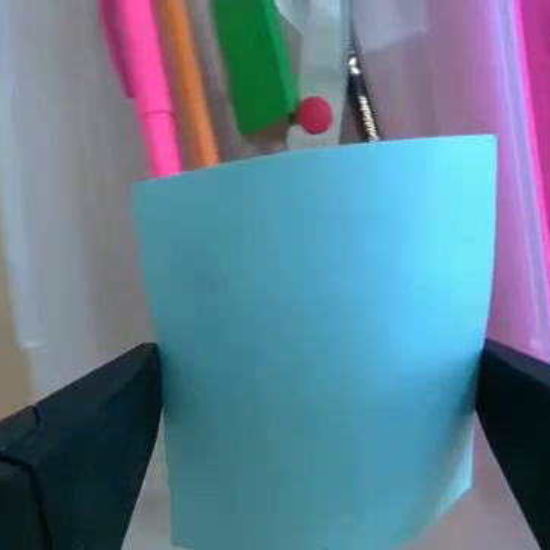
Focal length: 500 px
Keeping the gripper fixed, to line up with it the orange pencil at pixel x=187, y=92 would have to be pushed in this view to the right.
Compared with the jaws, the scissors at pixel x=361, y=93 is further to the right in the image.
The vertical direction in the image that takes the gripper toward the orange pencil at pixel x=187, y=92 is up.
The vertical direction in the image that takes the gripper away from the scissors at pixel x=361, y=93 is down.
